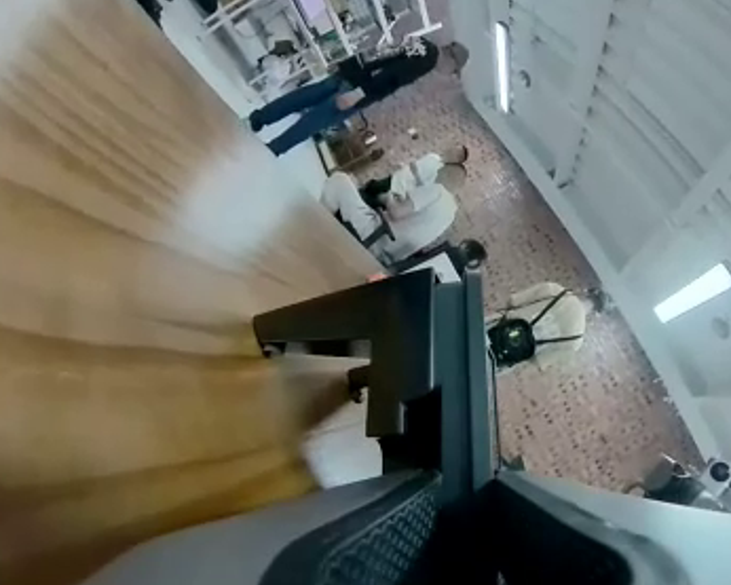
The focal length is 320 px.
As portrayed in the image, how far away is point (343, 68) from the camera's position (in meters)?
2.003

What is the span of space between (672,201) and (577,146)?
140.5cm

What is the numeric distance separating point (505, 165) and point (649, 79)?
2.393 m

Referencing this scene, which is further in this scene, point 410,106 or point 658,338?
point 410,106

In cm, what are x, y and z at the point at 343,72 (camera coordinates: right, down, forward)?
(-23.2, -147.5, 200.9)

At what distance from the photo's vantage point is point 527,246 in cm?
343.7

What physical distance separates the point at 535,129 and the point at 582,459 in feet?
13.852

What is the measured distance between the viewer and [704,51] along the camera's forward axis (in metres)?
0.928

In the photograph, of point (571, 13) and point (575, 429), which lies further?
point (575, 429)

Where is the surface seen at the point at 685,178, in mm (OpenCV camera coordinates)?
(2394, -965, 1583)

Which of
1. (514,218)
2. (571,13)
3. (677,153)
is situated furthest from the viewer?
(514,218)

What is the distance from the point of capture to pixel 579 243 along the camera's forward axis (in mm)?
3155

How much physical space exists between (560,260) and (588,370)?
4.394 feet

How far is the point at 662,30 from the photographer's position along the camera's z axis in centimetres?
114.7

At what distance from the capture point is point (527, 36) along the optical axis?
2.722m

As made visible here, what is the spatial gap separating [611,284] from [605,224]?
812 mm

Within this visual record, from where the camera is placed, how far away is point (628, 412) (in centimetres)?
244.5

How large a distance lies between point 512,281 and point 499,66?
2.539 meters

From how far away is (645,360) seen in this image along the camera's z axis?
2514 millimetres

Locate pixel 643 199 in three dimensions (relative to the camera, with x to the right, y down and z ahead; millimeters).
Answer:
(2561, -953, 2207)

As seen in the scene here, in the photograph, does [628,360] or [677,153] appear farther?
[628,360]

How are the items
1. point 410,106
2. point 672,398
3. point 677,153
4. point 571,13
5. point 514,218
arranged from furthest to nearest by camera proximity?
point 410,106 → point 514,218 → point 672,398 → point 571,13 → point 677,153

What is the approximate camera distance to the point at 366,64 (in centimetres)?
194.2
